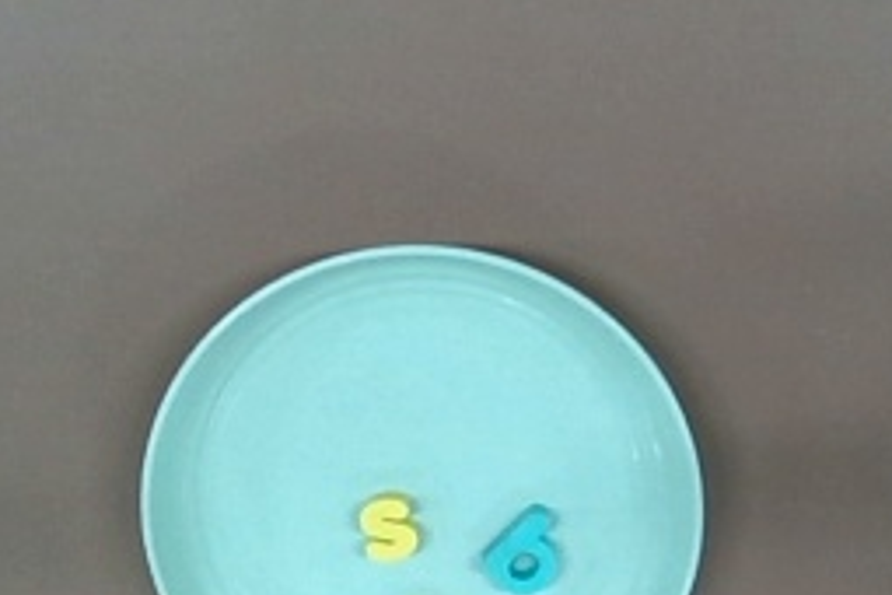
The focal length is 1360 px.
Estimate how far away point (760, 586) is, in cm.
50.8
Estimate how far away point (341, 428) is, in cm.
48.8
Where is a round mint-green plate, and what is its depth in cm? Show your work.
Position in the image: (446, 379)
Edge pixels: (145, 507), (701, 507)
Apparent span = 701 - 145 = 556 px
Real span ≈ 19.7 cm
Distance from the camera = focal length · real span / apparent span = 1360 · 19.7 / 556 = 48.2 cm
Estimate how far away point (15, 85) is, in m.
0.463
